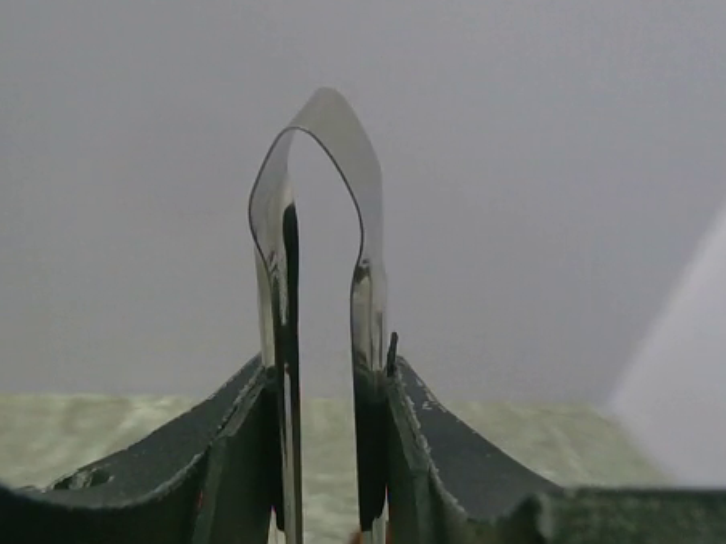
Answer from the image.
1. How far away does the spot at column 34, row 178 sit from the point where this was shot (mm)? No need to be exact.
518 millimetres
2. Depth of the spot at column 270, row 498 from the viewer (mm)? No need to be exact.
119 millimetres
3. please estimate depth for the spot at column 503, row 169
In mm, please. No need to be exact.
703 millimetres
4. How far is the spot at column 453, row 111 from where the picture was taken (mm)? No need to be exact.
641 millimetres
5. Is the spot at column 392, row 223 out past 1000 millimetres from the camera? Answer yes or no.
No
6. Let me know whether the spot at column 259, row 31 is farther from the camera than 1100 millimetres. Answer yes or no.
No
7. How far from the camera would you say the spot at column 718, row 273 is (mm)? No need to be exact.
889 millimetres
